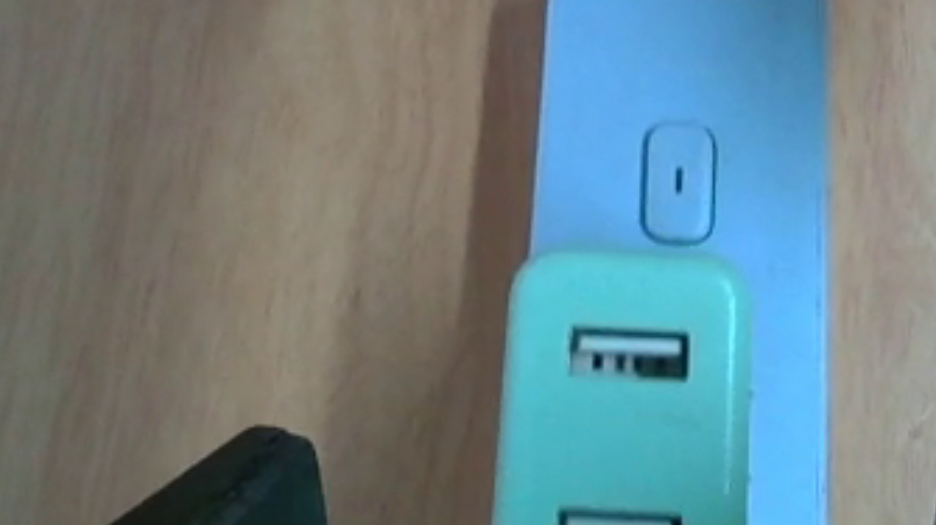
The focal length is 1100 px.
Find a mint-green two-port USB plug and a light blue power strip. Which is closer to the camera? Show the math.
Mint-green two-port USB plug: at (630, 453), depth ≈ 11.0 cm
Light blue power strip: at (691, 74), depth ≈ 16.7 cm
Comparison: 11.0 < 16.7
Closer to the camera: mint-green two-port USB plug
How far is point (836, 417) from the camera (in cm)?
18.0
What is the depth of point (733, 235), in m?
0.160
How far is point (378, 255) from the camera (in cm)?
18.9
